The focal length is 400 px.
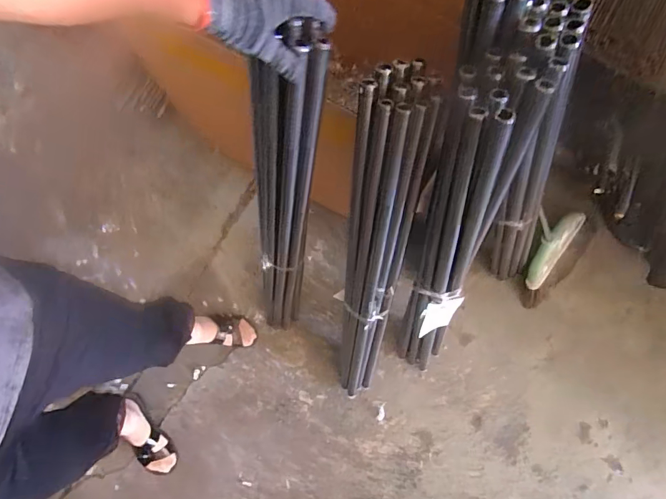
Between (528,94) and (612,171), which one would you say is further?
(612,171)

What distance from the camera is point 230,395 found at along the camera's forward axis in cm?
111.7

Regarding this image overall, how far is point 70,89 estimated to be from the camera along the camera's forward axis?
1267 millimetres

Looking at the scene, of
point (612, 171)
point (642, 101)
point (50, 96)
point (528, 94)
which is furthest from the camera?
point (50, 96)

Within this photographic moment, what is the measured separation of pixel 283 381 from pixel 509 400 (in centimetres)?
63.4

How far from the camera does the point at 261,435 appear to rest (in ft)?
3.68

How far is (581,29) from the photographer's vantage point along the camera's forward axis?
17.82 inches

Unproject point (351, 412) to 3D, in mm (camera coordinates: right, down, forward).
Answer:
(50, 455, 1112)

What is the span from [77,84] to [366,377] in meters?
1.24

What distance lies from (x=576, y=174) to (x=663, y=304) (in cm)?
44.3

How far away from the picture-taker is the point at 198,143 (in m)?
1.24

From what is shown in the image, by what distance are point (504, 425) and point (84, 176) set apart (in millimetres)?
1463

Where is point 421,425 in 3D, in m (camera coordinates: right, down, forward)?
(0.247, 0.491, 1.109)

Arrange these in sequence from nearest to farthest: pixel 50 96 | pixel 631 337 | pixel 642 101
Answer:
pixel 642 101 → pixel 631 337 → pixel 50 96

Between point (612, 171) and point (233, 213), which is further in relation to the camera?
point (233, 213)

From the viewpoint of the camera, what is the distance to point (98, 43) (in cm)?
120.6

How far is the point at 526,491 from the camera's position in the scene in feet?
3.51

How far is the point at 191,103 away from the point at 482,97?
3.339 ft

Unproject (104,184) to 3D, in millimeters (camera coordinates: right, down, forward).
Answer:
(-725, -204, 1288)

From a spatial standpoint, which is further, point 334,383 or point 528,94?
point 334,383

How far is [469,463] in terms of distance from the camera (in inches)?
42.60

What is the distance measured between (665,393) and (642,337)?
169mm

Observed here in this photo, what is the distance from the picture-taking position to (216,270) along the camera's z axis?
1.22m
